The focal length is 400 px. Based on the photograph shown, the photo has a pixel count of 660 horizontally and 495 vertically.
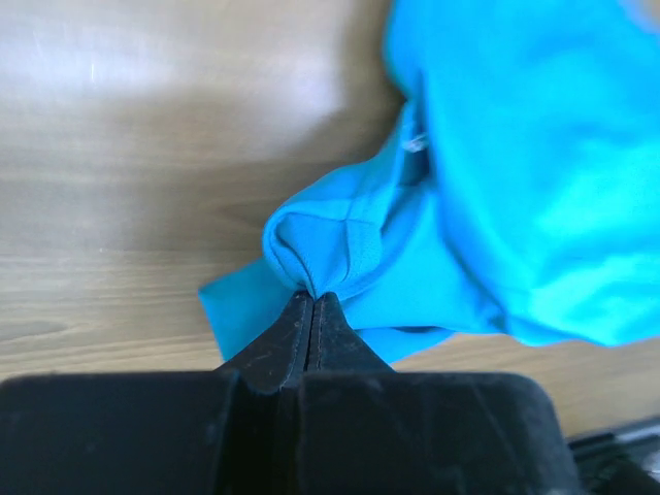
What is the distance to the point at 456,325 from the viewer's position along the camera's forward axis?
256 millimetres

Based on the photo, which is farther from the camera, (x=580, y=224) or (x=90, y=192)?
(x=580, y=224)

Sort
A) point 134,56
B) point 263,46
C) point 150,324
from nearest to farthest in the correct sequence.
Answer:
1. point 134,56
2. point 263,46
3. point 150,324

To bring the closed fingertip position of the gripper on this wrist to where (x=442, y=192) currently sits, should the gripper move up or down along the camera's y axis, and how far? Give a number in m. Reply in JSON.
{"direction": "up", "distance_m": 0.051}

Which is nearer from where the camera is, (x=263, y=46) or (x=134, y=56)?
(x=134, y=56)

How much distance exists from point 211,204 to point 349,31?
131 mm

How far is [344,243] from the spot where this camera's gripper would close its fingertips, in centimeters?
4.8

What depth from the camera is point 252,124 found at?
0.765 feet

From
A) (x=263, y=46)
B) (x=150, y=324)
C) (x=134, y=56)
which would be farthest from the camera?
(x=150, y=324)

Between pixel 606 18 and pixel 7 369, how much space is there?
1.335 ft

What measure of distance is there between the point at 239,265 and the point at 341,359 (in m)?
0.18

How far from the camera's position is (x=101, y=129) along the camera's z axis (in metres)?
0.21

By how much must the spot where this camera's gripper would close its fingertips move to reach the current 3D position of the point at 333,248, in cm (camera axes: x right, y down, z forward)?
(0.6, -1.9, 3.7)

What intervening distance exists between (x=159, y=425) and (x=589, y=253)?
0.942 feet

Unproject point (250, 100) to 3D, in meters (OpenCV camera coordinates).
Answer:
(-0.047, -0.087, 0.229)

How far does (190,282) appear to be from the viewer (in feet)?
0.81

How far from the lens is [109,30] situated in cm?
19.5

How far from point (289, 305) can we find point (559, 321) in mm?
203

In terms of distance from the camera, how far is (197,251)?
244 mm

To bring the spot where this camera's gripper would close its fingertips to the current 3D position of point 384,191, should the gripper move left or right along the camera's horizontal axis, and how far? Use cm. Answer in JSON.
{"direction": "right", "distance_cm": 3.2}

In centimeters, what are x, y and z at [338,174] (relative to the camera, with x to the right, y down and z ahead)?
(0.3, -4.2, 21.9)

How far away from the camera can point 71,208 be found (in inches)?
8.35

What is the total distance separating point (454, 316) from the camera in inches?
9.99

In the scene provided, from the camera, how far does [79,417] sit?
31mm

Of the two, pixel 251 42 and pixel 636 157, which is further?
pixel 636 157

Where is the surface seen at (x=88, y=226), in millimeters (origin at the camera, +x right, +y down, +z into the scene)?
(-133, -15, 218)

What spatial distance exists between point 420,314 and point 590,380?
32.9 centimetres
